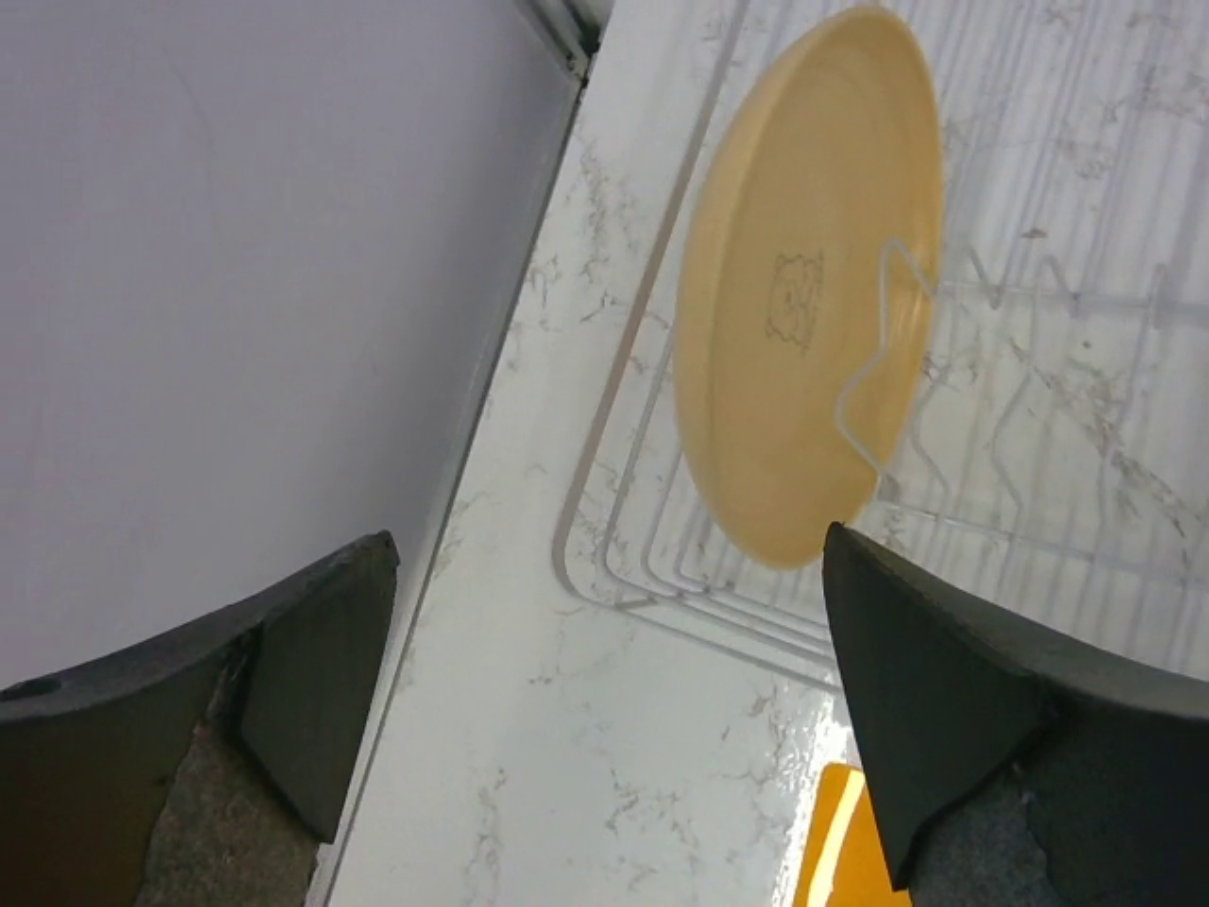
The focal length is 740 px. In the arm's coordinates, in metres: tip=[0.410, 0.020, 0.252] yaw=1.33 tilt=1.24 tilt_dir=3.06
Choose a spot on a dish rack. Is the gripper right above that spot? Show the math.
Dish rack: pixel (1043, 482)
Spot straight below the gripper: (824, 638)
Offset right in the picture ≈ 0.103 m
Offset up in the picture ≈ 0.062 m
Picture right, in the arm's axes = (cos(yaw), sin(yaw)) = (cos(1.33), sin(1.33)) = (0.238, 0.971)
Picture up, in the arm's axes = (-sin(yaw), cos(yaw)) = (-0.971, 0.238)
Move = offset right * picture right + offset up * picture up = 0.103 * (0.238, 0.971) + 0.062 * (-0.971, 0.238) = (-0.036, 0.115) m
Goal = tip + move = (0.410, 0.020) + (-0.036, 0.115) = (0.374, 0.135) m
Distance to move = sqrt((-0.036)^2 + 0.115^2) = 0.121 m
Lined up (within 0.02 m)? 0.121 >= 0.02, so no
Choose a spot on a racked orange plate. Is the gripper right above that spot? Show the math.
Racked orange plate: pixel (824, 171)
Spot straight below the gripper: (824, 638)
Offset right in the picture ≈ 0.040 m
Offset up in the picture ≈ 0.159 m
Picture right, in the arm's axes = (cos(yaw), sin(yaw)) = (cos(1.33), sin(1.33)) = (0.238, 0.971)
Picture up, in the arm's axes = (-sin(yaw), cos(yaw)) = (-0.971, 0.238)
Move = offset right * picture right + offset up * picture up = 0.040 * (0.238, 0.971) + 0.159 * (-0.971, 0.238) = (-0.145, 0.077) m
Goal = tip + move = (0.410, 0.020) + (-0.145, 0.077) = (0.265, 0.097) m
Distance to move = sqrt((-0.145)^2 + 0.077^2) = 0.164 m
Lined up (within 0.02 m)? 0.164 >= 0.02, so no
